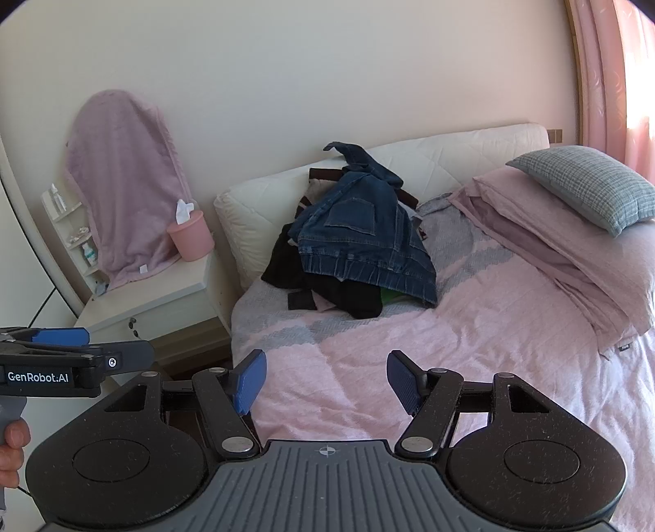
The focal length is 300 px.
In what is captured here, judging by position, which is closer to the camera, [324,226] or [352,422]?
[352,422]

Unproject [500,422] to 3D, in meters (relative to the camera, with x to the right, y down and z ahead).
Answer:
(0.042, 0.034, 0.061)

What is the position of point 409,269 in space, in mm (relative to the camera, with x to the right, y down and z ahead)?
(200, -33, 744)

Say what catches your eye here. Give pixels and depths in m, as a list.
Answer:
- jeans [364, 242]: 0.737 m

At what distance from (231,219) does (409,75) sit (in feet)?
2.86

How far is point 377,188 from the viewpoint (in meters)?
0.83

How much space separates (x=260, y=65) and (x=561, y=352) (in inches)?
47.15

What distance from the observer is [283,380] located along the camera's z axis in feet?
2.01

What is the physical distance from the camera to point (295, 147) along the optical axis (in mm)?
1007

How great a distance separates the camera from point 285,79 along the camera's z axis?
34.14 inches

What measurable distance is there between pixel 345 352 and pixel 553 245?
640mm

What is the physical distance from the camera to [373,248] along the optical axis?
2.412 feet

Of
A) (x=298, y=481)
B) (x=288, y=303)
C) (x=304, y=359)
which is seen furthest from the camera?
(x=288, y=303)

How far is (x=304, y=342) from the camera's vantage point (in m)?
0.69

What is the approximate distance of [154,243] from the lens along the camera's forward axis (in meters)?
0.97

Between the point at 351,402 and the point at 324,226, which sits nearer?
the point at 351,402

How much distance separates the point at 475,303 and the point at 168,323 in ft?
3.01

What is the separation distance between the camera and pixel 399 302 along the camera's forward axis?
29.43 inches
